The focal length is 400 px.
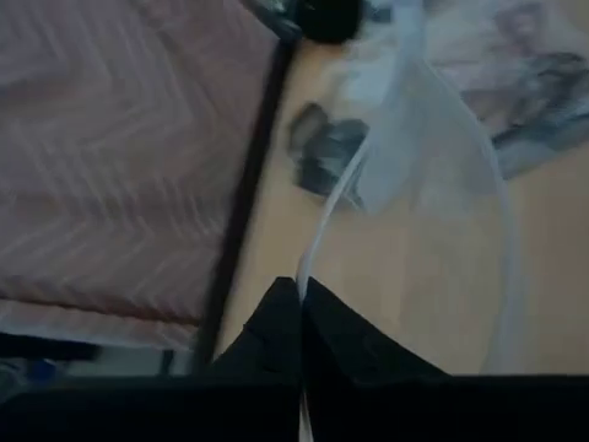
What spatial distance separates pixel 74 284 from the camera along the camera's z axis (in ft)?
2.809

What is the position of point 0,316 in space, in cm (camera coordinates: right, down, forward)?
(-58.5, 18.9, 74.1)

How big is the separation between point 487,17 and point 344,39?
149 mm

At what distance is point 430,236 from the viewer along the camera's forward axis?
31.9 centimetres

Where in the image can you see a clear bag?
[428,160]

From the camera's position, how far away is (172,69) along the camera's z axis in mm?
1064

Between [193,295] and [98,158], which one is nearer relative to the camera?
[98,158]

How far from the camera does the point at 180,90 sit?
108.6 cm

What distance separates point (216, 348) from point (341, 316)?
0.363 m

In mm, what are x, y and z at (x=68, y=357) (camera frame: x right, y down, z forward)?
(-1060, 641, 1769)

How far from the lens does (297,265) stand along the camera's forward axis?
385 millimetres

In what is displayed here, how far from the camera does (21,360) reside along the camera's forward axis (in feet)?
6.908

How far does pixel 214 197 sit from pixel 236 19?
0.545 m

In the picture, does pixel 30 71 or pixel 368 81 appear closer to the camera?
pixel 368 81

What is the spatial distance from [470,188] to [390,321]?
0.118 meters

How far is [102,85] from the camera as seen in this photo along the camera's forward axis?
924 mm

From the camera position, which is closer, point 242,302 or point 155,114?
point 242,302

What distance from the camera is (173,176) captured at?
1.078 meters
